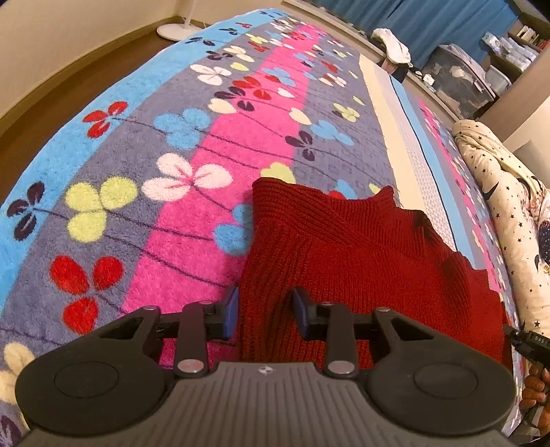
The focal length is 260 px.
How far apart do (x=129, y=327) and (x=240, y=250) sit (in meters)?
0.15

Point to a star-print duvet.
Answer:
(505, 213)

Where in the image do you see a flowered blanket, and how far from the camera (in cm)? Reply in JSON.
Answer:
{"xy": [179, 154], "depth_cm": 24.2}

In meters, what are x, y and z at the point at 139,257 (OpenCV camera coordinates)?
(-0.098, 0.021, 0.177)

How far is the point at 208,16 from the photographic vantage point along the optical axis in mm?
1380

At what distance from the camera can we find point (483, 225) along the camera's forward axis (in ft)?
2.24

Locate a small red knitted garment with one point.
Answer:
(361, 248)

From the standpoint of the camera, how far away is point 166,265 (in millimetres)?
184

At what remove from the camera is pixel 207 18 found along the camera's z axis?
1.39 m

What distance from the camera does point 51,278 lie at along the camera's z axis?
135 millimetres

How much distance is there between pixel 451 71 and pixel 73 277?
254.0 centimetres

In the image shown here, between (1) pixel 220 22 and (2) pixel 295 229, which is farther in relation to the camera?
(1) pixel 220 22

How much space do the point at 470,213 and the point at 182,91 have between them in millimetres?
848

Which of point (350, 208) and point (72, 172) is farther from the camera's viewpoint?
point (350, 208)

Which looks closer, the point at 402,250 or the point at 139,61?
the point at 402,250

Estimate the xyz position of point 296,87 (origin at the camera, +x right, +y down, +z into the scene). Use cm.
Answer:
(5.7, -28.7, 45.8)

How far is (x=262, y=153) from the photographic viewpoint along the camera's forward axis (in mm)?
301

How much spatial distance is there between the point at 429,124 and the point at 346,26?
54.38 inches

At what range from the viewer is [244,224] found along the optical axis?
0.24m

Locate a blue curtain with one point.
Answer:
(422, 20)

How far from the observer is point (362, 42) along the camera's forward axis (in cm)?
143.7
